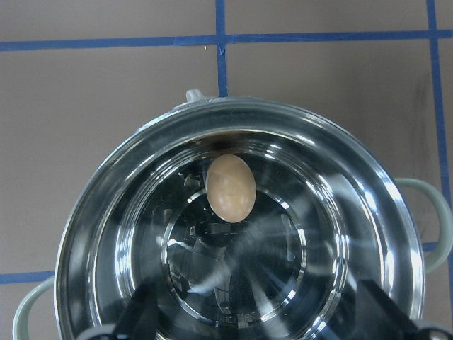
> 70 mm wide hole, the egg pass or not
Yes or no?
Yes
> The pot is how far from the camera in millimeters?
I'd estimate 284 mm.
> How far would I have to move to get from the pot seen at (329,226) to the egg seen at (230,180) in a straight line in millimeters?
Around 95 mm, point to point.
> What is the depth value of the egg in millimeters?
Its depth is about 273 mm.
